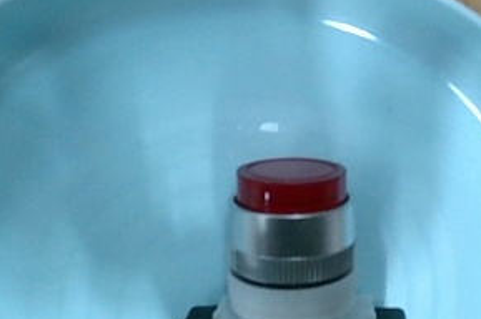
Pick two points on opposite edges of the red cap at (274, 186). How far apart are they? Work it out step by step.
True size ~ 2.3 cm
Edge pixels: (237, 186), (345, 186)
Size in the image = 345 - 237 = 108 px
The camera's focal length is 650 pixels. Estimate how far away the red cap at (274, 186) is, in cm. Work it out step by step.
Distance from the camera = focal length * true size / size in the image = 650 * 2.3 / 108 = 13.8 cm
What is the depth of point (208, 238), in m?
0.158
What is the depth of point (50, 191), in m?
0.154
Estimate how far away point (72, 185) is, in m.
0.154
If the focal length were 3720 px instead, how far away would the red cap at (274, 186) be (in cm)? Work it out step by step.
Distance from the camera = focal length * true size / size in the image = 3720 * 2.3 / 108 = 79.2 cm
